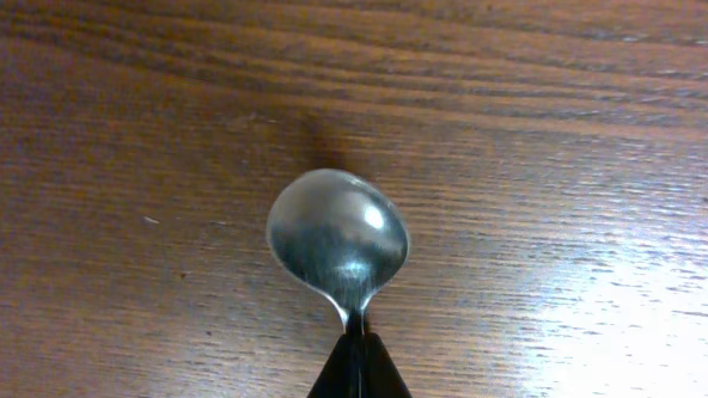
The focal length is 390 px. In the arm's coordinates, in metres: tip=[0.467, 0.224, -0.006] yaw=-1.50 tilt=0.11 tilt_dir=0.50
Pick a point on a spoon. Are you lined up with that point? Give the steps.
Spoon: at (336, 231)
Where the gripper would land: (360, 345)
Offset right in the image ≈ -0.005 m
Offset up in the image ≈ 0.032 m
Image right, in the arm's axes = (cos(yaw), sin(yaw)) = (cos(-1.50), sin(-1.50)) = (0.071, -0.997)
Image up, in the arm's axes = (-sin(yaw), cos(yaw)) = (0.997, 0.071)
Move = offset right × image right + offset up × image up = -0.005 × (0.071, -0.997) + 0.032 × (0.997, 0.071) = (0.032, 0.007) m
New position = tip + move = (0.467, 0.224) + (0.032, 0.007) = (0.499, 0.231) m
Length of the move = √(0.032² + 0.007²) = 0.033 m
Lined up (within 0.02 m)? 0.033 ≥ 0.02, so no
